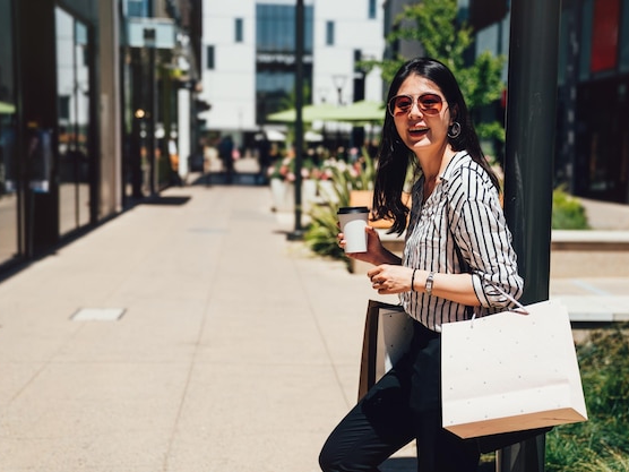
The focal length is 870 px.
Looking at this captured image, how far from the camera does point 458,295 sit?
8.38 ft

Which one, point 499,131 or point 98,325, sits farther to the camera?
point 499,131

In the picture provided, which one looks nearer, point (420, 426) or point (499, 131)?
point (420, 426)

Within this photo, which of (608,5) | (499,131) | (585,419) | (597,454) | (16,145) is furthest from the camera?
(608,5)

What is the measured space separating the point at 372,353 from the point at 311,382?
296 centimetres

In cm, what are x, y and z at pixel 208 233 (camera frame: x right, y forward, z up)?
(-192, 1584, 4)

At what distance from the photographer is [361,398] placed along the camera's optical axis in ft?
10.0

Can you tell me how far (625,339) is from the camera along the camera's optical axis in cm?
533

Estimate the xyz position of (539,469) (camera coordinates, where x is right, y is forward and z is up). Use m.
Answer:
(0.80, 3.12, -0.83)

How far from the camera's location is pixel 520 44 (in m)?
3.07

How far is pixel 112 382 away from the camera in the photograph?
583cm

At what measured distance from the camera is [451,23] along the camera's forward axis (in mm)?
19945

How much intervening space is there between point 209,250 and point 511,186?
10.5 metres

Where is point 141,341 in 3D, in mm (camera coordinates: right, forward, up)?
(-1399, 7085, -853)

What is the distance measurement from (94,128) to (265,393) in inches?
477

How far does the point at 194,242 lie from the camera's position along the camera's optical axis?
14.4m

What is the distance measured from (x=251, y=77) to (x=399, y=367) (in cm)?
7618

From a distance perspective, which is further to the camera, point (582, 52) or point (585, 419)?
point (582, 52)

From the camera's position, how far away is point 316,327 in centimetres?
778

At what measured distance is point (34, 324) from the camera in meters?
7.73

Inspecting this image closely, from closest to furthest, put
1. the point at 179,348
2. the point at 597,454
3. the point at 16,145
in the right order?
the point at 597,454 < the point at 179,348 < the point at 16,145

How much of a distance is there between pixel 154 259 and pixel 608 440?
8.73 metres

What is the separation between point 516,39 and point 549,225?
0.68m
